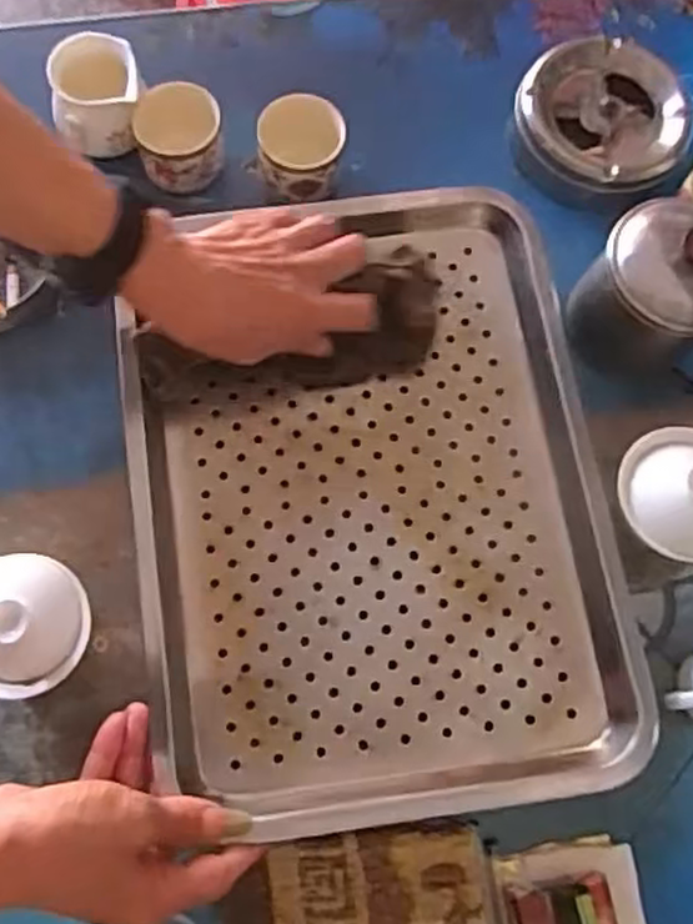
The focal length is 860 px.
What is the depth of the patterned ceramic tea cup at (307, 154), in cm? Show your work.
Edge pixels: (301, 93), (301, 202)
True span ≈ 7.8 cm
Apparent span = 202 - 93 = 109 px
Depth = focal length · true span / apparent span = 860 · 7.8 / 109 = 61.5 cm
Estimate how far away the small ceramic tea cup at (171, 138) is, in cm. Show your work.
Edge pixels: (177, 81), (177, 195)
True span ≈ 8.2 cm
Apparent span = 195 - 81 = 114 px
Depth = focal length · true span / apparent span = 860 · 8.2 / 114 = 61.9 cm
